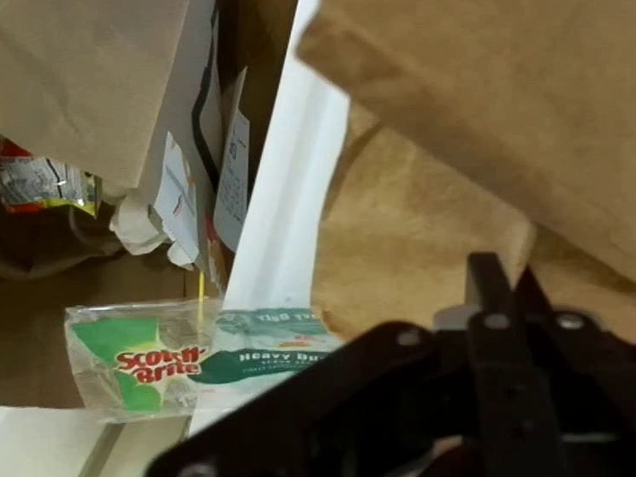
Question: So how far away from us is the big paper bag at pixel <74, 48> in this picture?
Answer: Seen from the camera, the big paper bag at pixel <74, 48> lies at a depth of 42.8 cm.

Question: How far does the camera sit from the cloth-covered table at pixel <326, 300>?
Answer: I can't tell, because I don't see any cloth-covered table.

